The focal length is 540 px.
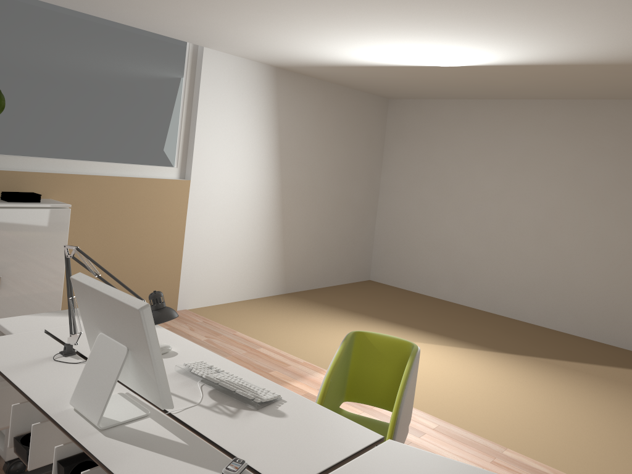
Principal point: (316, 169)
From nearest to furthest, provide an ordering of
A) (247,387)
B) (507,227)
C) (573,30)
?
(247,387), (573,30), (507,227)

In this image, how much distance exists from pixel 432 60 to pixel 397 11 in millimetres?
1496

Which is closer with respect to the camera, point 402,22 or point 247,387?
point 247,387

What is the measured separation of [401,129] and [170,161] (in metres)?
3.57

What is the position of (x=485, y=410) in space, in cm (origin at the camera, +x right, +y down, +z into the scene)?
(119, 169, 381)

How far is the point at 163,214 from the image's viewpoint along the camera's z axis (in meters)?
5.17

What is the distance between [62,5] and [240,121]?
2.08 m

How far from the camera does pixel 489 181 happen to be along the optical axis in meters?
6.79

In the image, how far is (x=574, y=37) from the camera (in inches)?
145

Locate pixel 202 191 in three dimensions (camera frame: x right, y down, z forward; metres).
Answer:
(-1.15, 0.22, 5.49)

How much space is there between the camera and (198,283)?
556cm

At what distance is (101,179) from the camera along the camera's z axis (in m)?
4.68

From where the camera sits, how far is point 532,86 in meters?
5.62

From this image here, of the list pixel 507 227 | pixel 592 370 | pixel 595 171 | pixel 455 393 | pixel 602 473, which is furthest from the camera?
pixel 507 227

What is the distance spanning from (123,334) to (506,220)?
18.6ft

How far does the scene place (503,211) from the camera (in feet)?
21.8

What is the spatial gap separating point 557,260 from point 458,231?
1242mm

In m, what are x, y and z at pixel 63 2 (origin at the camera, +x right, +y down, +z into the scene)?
(-1.93, -1.28, 4.15)

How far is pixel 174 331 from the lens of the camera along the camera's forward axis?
4.77m

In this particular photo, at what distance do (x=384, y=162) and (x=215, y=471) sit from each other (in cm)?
648

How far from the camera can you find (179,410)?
6.22 feet

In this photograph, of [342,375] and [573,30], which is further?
[573,30]

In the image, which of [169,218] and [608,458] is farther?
[169,218]
